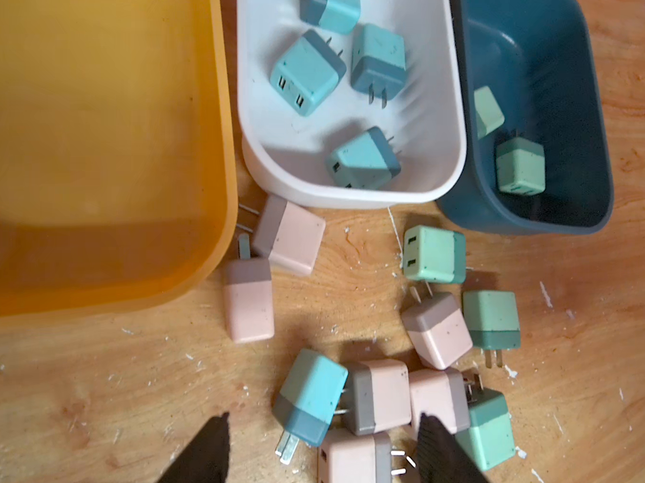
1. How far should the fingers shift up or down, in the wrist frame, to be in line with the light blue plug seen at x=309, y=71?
I'd say 9.1cm up.
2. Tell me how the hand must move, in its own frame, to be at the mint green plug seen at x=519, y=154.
The gripper should go 19.2cm to the right, 2.5cm up and 25.0cm forward.
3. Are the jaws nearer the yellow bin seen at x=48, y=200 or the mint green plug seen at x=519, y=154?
the yellow bin
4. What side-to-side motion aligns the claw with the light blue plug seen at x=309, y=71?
0.7cm to the left, approximately.
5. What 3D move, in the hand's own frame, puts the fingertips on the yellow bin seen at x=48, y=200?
The TCP reaches the yellow bin seen at x=48, y=200 after a tool-frame translation of 16.2cm to the left, 2.6cm up and 12.1cm forward.
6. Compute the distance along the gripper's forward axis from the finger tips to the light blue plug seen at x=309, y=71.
Approx. 20.7cm.
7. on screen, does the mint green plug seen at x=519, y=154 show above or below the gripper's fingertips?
In the image, the mint green plug seen at x=519, y=154 is above the gripper's fingertips.
